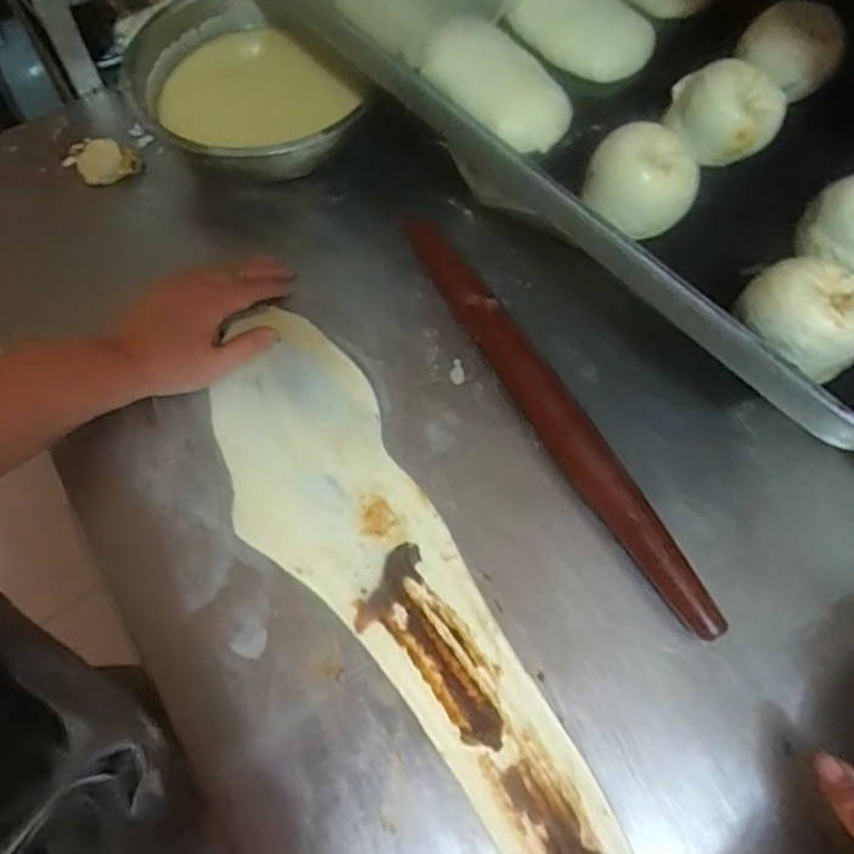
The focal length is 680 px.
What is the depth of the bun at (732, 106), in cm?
43.3
